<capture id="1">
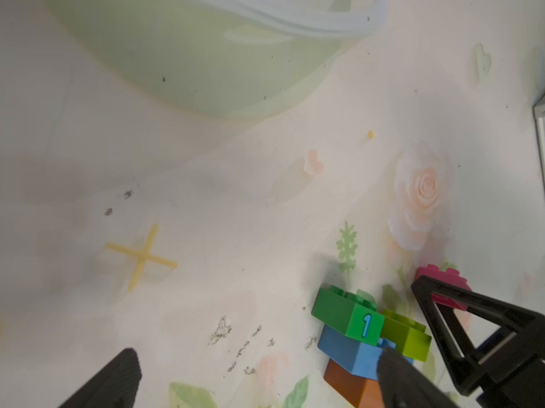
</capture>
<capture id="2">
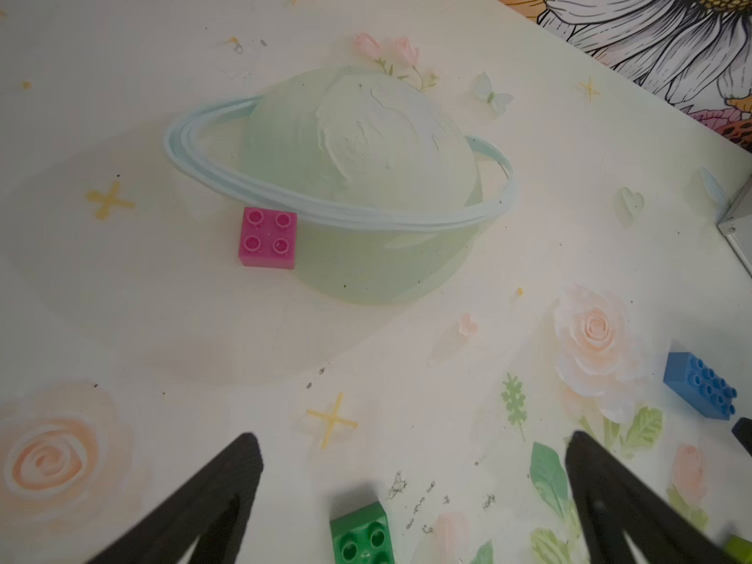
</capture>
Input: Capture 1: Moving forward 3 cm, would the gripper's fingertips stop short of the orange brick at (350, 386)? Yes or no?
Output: Yes
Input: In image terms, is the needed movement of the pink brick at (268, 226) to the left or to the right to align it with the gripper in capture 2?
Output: Right
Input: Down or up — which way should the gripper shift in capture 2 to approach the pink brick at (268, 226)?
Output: Up
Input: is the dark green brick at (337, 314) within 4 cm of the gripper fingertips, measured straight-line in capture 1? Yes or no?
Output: No
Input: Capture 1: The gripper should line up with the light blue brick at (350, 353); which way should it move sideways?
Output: Right
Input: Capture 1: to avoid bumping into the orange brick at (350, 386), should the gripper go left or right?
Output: Left
